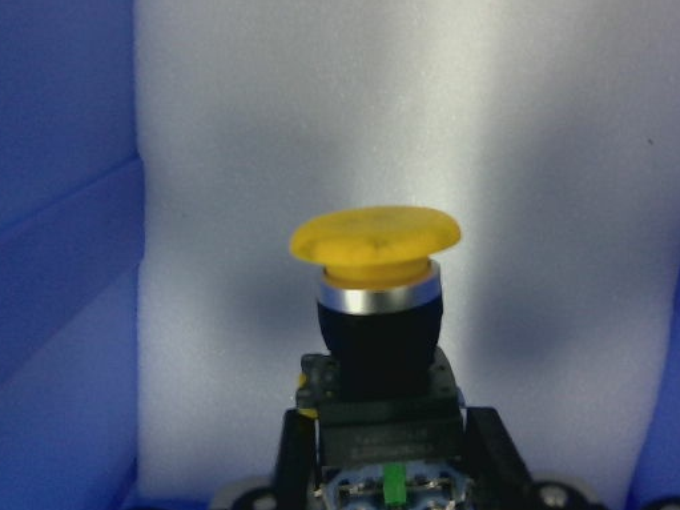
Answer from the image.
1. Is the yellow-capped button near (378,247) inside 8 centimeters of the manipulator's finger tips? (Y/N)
Y
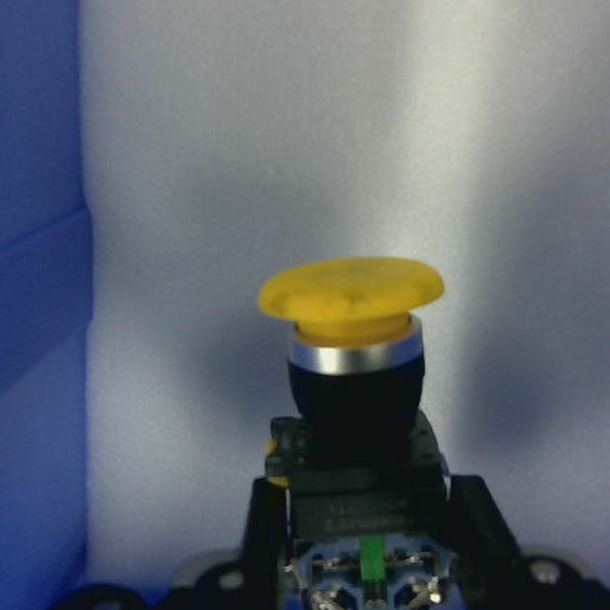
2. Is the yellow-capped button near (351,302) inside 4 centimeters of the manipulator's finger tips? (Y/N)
N
